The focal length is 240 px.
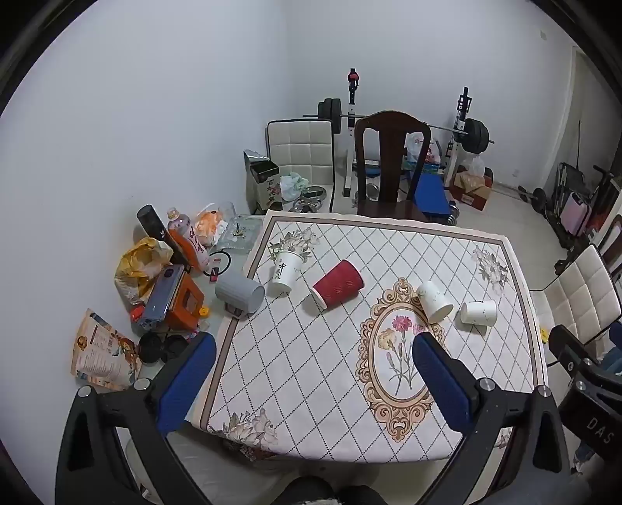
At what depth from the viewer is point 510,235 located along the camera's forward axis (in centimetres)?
165.7

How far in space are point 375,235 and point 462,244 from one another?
1.006 feet

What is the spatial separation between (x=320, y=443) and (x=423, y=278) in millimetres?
489

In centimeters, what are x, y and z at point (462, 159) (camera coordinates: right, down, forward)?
(142.5, -97.8, 178.8)

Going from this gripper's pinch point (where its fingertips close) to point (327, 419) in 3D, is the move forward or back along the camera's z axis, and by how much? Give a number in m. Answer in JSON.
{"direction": "forward", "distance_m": 0.277}

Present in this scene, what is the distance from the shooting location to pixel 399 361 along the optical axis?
47.5 centimetres

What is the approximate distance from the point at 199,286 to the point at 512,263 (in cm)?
102.4

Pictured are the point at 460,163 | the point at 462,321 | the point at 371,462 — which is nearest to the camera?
the point at 371,462

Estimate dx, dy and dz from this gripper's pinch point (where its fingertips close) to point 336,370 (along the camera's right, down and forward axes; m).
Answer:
(0.052, 0.197, 0.346)

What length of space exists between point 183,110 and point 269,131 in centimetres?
74.0

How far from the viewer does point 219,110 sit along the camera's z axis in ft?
2.630

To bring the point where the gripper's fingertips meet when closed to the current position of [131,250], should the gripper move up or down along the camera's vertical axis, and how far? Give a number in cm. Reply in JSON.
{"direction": "up", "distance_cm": 6.4}

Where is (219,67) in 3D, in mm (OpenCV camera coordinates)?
(-396, -825, 694)

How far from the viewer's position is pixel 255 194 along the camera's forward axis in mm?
1225

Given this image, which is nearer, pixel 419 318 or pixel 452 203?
pixel 419 318

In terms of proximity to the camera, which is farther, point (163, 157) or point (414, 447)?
point (163, 157)

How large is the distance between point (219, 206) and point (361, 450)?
0.836m

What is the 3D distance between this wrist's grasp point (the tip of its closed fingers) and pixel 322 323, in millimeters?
435

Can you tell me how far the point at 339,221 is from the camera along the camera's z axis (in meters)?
0.770

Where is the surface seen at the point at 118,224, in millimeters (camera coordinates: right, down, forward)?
(-498, -98, 456)

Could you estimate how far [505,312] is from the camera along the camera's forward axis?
1.670 feet

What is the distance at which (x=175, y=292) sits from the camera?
48.9 centimetres

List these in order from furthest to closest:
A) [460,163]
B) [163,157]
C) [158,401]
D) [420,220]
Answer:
[460,163] > [420,220] > [163,157] > [158,401]

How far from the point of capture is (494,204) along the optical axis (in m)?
1.956

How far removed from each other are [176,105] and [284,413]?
3.036ft

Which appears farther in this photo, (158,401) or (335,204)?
(335,204)

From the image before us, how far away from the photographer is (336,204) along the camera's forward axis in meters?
1.963
